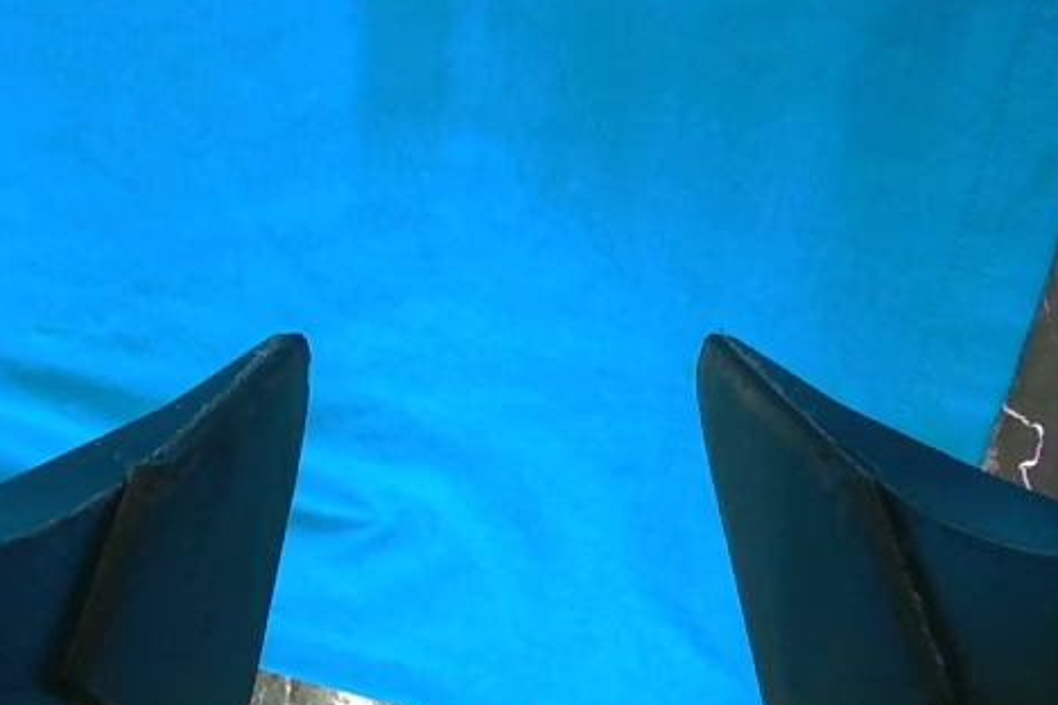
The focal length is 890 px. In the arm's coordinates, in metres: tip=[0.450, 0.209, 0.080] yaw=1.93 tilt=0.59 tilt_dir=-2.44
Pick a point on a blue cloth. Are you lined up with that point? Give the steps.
Blue cloth: at (498, 39)
Where the gripper would land: (566, 236)
Offset right in the image ≈ -0.016 m
Offset up in the image ≈ 0.046 m
Image right, in the arm's axes = (cos(yaw), sin(yaw)) = (cos(1.93), sin(1.93)) = (-0.352, 0.936)
Image up, in the arm's axes = (-sin(yaw), cos(yaw)) = (-0.936, -0.352)
Move = offset right × image right + offset up × image up = -0.016 × (-0.352, 0.936) + 0.046 × (-0.936, -0.352) = (-0.037, -0.031) m
New position = tip + move = (0.450, 0.209) + (-0.037, -0.031) = (0.413, 0.178) m
Distance to move = √((-0.037)² + (-0.031)²) = 0.048 m
Lined up (within 0.02 m)? 0.048 ≥ 0.02, so no
